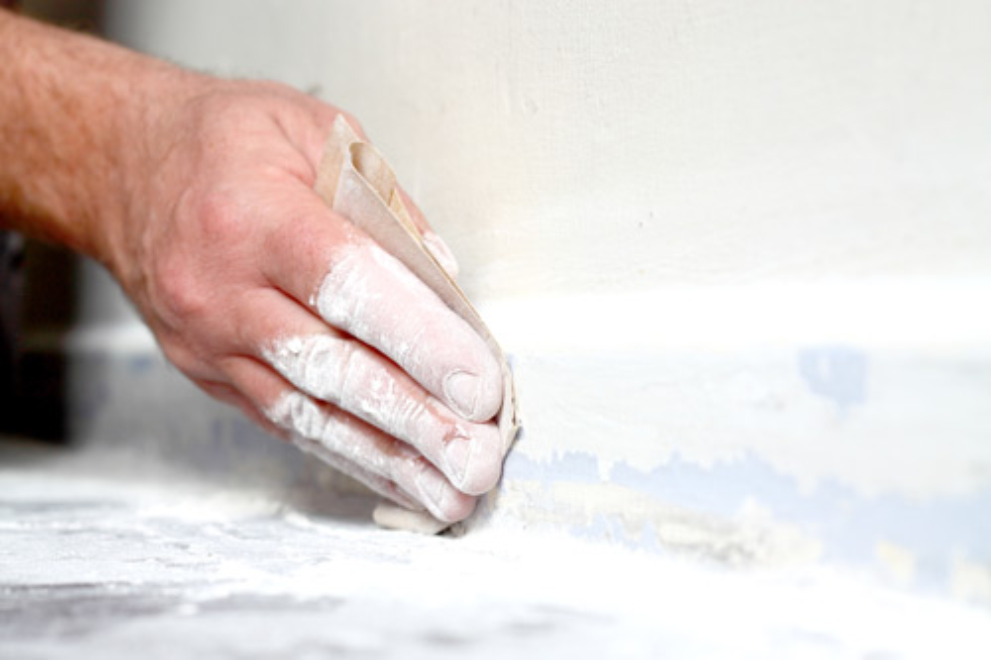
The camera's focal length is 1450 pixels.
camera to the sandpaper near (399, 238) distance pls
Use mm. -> The range from the camera to the sandpaper near (399, 238) is 353 mm.
